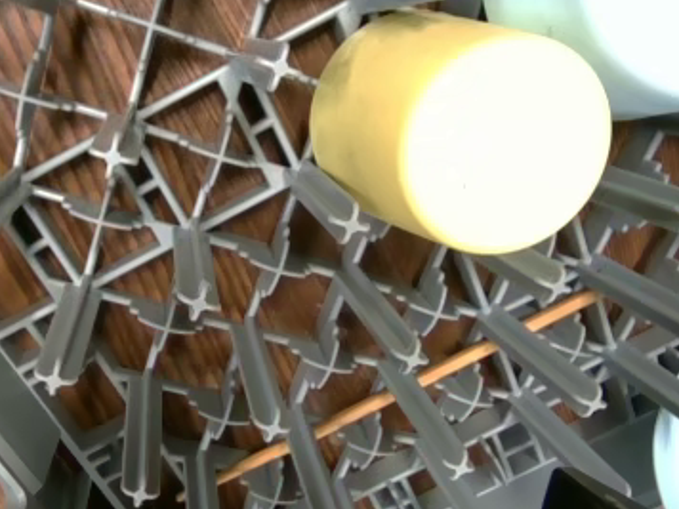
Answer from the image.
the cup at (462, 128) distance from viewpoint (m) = 0.16
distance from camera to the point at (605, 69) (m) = 0.20
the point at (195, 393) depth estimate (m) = 0.28
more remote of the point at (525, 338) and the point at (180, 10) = point at (525, 338)
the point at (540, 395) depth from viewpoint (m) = 0.33
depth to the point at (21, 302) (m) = 0.25
